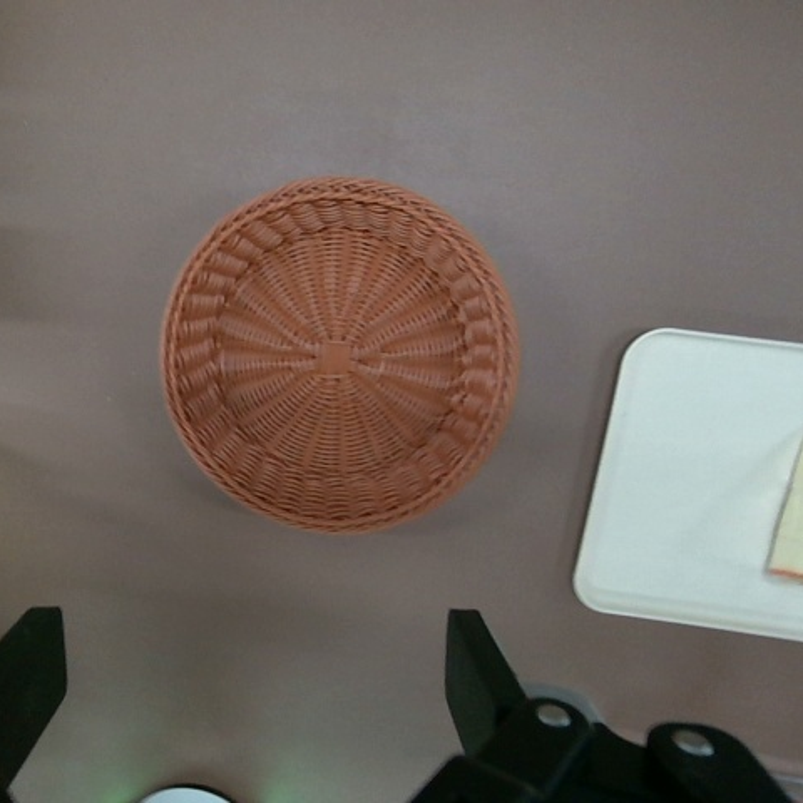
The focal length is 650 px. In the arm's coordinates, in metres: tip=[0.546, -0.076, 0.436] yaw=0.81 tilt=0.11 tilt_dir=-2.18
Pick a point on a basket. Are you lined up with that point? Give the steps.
Basket: pixel (338, 352)
Where the gripper would land: (344, 382)
Offset right in the picture: about -0.005 m
Offset up in the picture: about 0.027 m
Picture right, in the arm's axes = (cos(yaw), sin(yaw)) = (cos(0.81), sin(0.81)) = (0.689, 0.724)
Picture up, in the arm's axes = (-sin(yaw), cos(yaw)) = (-0.724, 0.689)
Move = offset right * picture right + offset up * picture up = -0.005 * (0.689, 0.724) + 0.027 * (-0.724, 0.689) = (-0.023, 0.015) m
New position = tip + move = (0.546, -0.076) + (-0.023, 0.015) = (0.523, -0.061) m
Length of the move = sqrt((-0.023)^2 + 0.015^2) = 0.027 m
Lined up (within 0.02 m)? 0.027 >= 0.02, so no
